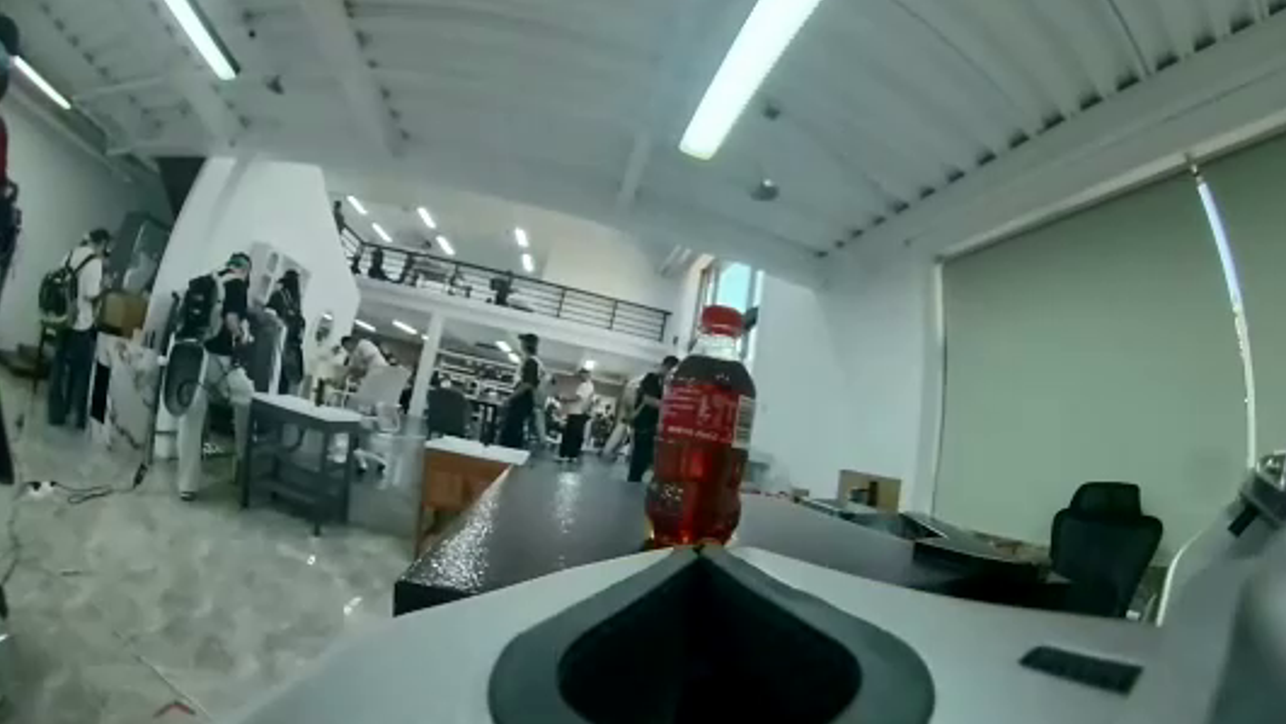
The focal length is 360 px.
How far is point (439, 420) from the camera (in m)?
2.971
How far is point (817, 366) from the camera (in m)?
3.066
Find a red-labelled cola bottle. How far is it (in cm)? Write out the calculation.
Location: (698, 434)
Edges: (659, 420), (750, 433)
Apparent size = √((750 - 659)² + (433 - 420)²) = 92 px
Physical size ≈ 5.7 cm
Depth = focal length × physical size / apparent size = 360 × 5.7 / 92 = 22.3 cm
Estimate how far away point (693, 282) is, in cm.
533.2
